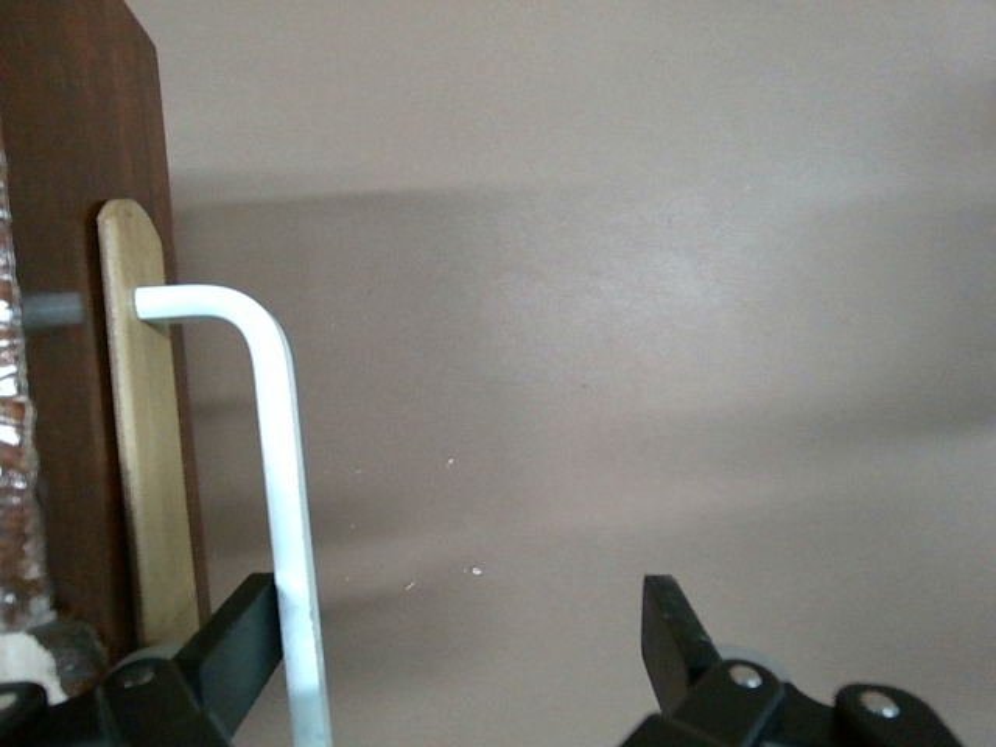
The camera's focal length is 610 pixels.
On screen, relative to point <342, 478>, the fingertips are lower.
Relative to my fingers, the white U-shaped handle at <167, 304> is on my left.
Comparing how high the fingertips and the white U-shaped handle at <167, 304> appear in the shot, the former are lower.
